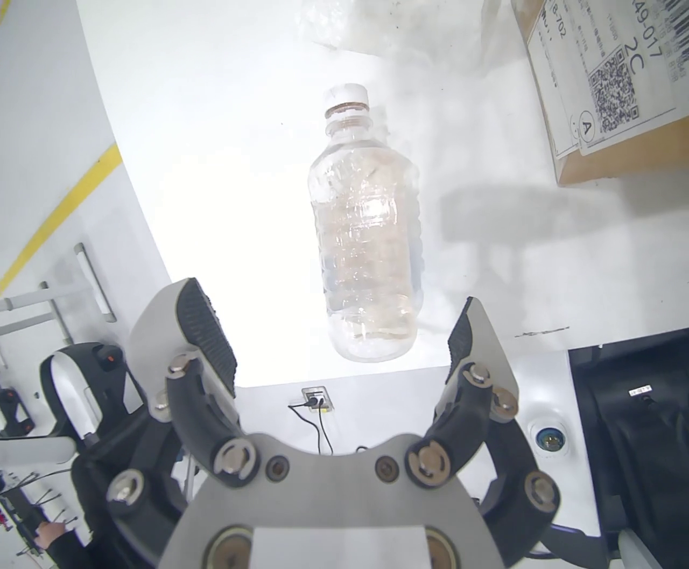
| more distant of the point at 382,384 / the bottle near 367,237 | The point at 382,384. |
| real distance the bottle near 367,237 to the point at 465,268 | 3.6in. |
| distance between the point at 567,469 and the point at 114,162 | 73.3in. |
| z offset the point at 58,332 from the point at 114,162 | 20.9in. |
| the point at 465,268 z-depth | 7.7in. |
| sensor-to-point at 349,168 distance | 6.0in. |
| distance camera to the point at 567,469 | 18.1in. |
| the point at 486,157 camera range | 6.8in. |
